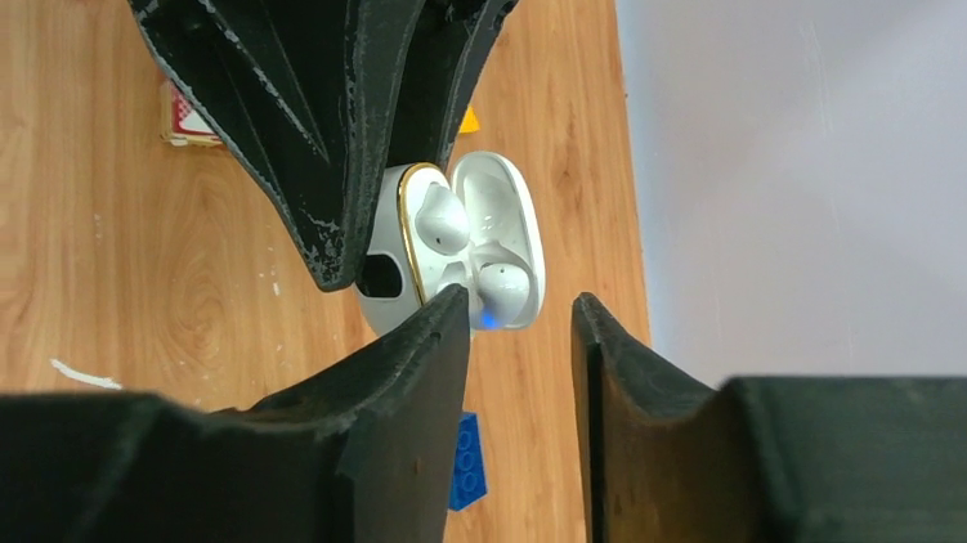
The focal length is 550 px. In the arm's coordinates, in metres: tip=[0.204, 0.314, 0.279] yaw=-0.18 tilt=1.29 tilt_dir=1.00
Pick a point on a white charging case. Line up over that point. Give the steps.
White charging case: pixel (411, 272)
Spot straight below the gripper: (513, 298)
Offset right in the image ≈ -0.025 m
Offset up in the image ≈ 0.006 m
Image right, in the arm's axes = (cos(yaw), sin(yaw)) = (cos(-0.18), sin(-0.18)) = (0.984, -0.179)
Image up, in the arm's axes = (-sin(yaw), cos(yaw)) = (0.179, 0.984)
Move = offset right × image right + offset up × image up = -0.025 × (0.984, -0.179) + 0.006 × (0.179, 0.984) = (-0.024, 0.010) m
Goal = tip + move = (0.204, 0.314) + (-0.024, 0.010) = (0.180, 0.324) m
Length of the move = √((-0.024)² + 0.010²) = 0.026 m
Lined up before the move (within 0.02 m)? 0.026 ≥ 0.02, so no
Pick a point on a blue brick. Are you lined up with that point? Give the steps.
Blue brick: pixel (468, 481)
Spot straight below the gripper: (513, 298)
Offset right in the image ≈ 0.203 m, after correcting for the viewing angle (in raw pixels, the point is left of the landing spot)
Offset up in the image ≈ -0.110 m
Image right, in the arm's axes = (cos(yaw), sin(yaw)) = (cos(-0.18), sin(-0.18)) = (0.984, -0.179)
Image up, in the arm's axes = (-sin(yaw), cos(yaw)) = (0.179, 0.984)
Move = offset right × image right + offset up × image up = 0.203 × (0.984, -0.179) + (-0.110) × (0.179, 0.984) = (0.180, -0.145) m
Goal = tip + move = (0.204, 0.314) + (0.180, -0.145) = (0.384, 0.169) m
Length of the move = √(0.180² + (-0.145)²) = 0.231 m
Lined up (within 0.02 m)? 0.231 ≥ 0.02, so no
